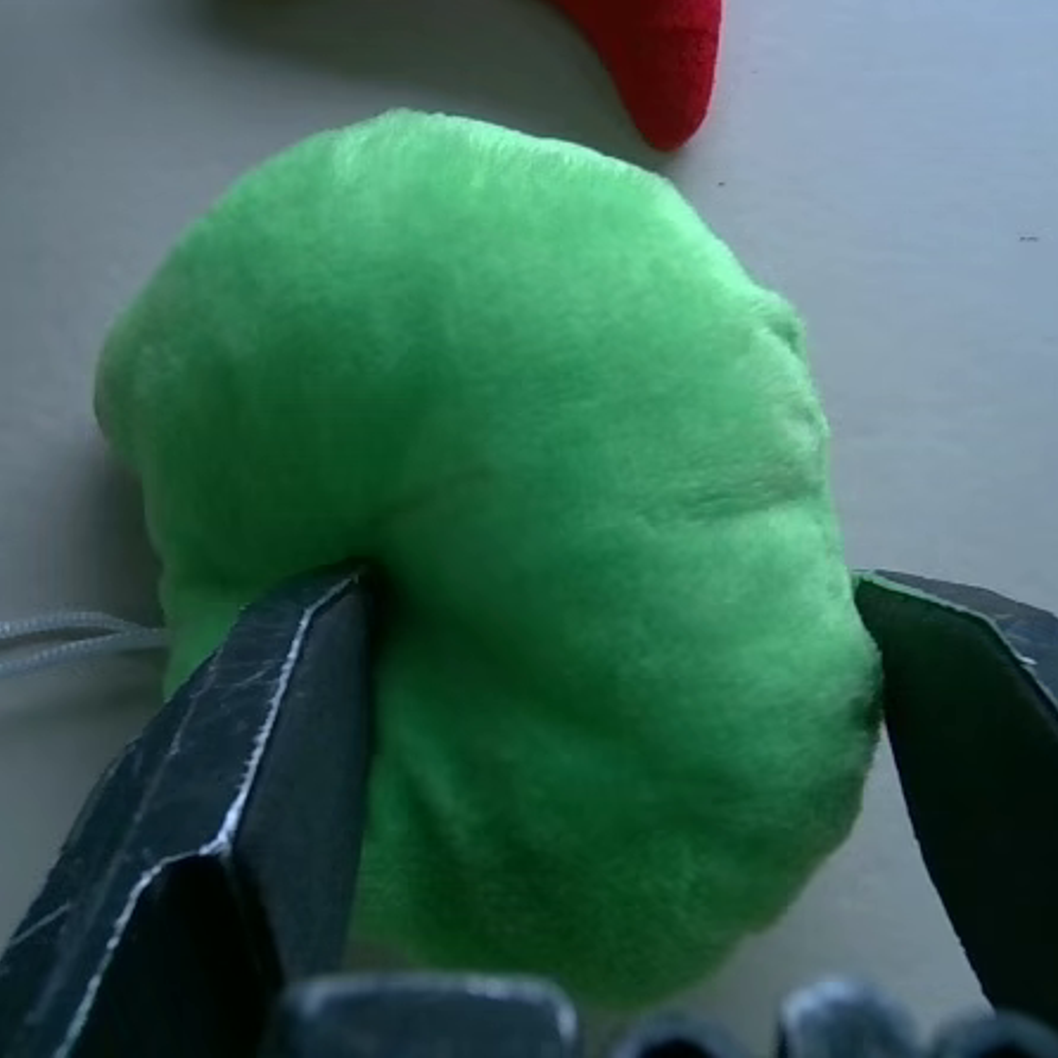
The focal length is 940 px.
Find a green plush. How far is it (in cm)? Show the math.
Location: (451, 352)
Endpoints: (383, 116), (613, 1005)
Apparent span = sqrt((613 - 383)^2 + (1005 - 116)^2) = 918 px
Actual span: about 9.2 cm
Distance = focal length * actual span / apparent span = 940 * 9.2 / 918 = 9.4 cm
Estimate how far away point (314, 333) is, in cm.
9.1
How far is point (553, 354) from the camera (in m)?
0.09
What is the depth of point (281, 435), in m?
0.09
